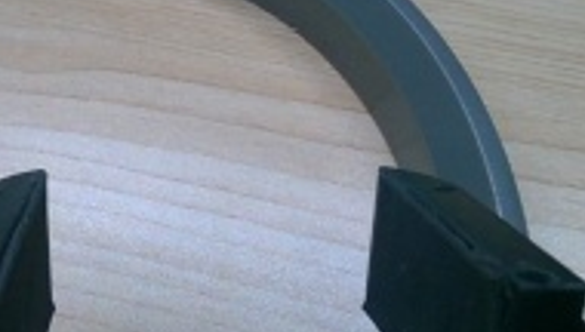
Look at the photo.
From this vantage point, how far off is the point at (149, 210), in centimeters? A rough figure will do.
about 15 centimeters
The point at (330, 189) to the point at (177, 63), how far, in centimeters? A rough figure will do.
about 6 centimeters
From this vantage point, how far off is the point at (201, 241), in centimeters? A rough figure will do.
about 15 centimeters
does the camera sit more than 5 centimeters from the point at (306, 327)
yes
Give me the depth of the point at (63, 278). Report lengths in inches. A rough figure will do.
about 6 inches
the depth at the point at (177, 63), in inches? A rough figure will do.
about 7 inches
